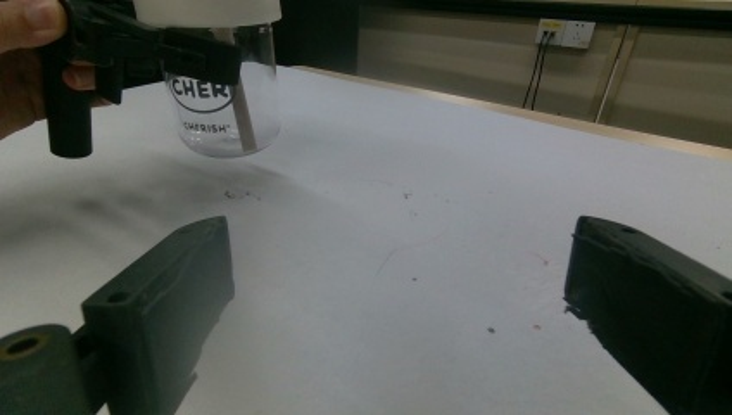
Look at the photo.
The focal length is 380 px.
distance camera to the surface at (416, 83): 164.8 centimeters
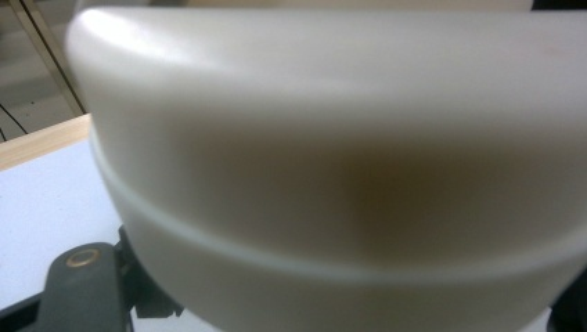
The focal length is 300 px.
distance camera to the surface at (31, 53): 101.1 centimeters
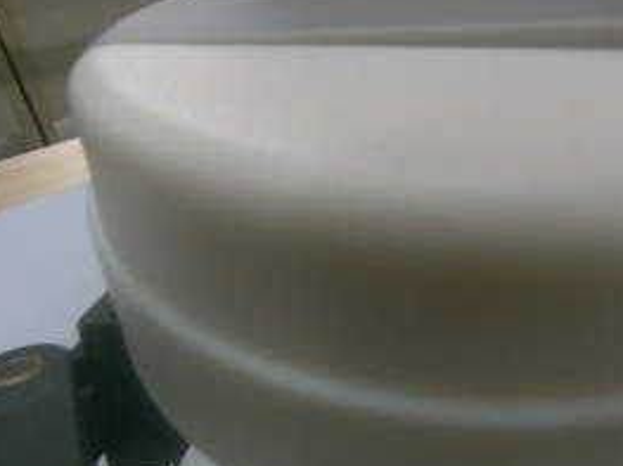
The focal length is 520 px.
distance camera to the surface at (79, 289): 22.1 centimeters
